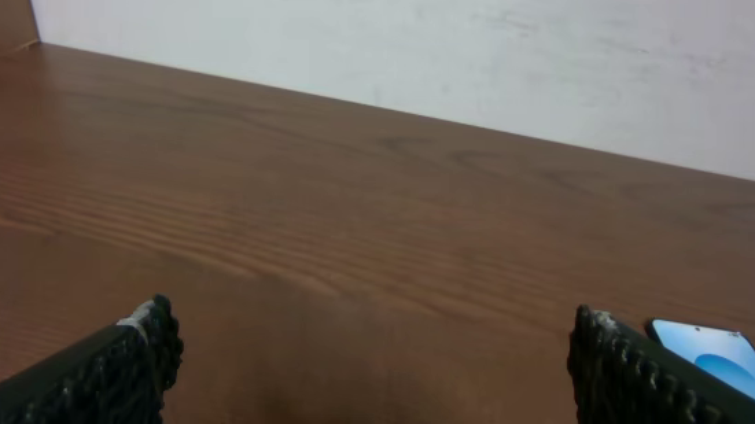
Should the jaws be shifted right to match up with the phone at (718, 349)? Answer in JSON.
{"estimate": true}
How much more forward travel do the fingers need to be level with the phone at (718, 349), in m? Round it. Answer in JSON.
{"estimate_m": 0.16}
